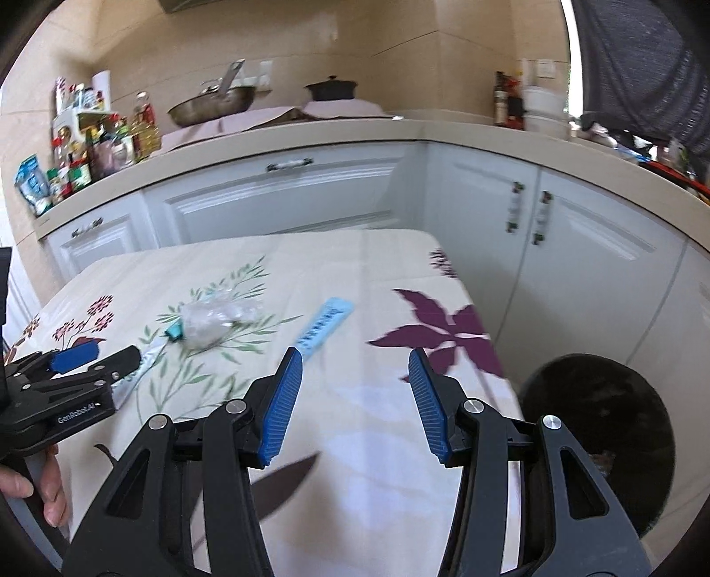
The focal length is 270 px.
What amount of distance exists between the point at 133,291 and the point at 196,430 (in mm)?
375

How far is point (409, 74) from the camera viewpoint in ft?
2.684

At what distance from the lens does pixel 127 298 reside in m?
0.298

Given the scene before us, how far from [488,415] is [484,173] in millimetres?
657

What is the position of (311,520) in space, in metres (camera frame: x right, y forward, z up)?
(-0.024, 0.108, -0.128)

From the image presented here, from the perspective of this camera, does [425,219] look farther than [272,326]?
Yes

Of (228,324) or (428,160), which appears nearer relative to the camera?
(228,324)

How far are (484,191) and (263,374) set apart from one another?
63.8 cm

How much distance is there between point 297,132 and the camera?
1.921ft

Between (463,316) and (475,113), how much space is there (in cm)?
93.0

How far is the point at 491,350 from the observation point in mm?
206

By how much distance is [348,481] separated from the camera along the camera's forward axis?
0.424ft

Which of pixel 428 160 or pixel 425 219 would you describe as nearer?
pixel 428 160

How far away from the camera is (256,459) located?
61 mm

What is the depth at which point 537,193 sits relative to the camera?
0.458m

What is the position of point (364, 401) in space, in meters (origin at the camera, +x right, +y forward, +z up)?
(0.006, 0.178, -0.079)

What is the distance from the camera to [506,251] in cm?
59.1

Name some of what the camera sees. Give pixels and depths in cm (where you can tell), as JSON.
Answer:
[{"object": "black-lined round trash bin", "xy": [599, 426]}, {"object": "table", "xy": [377, 275], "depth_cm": 31.2}]
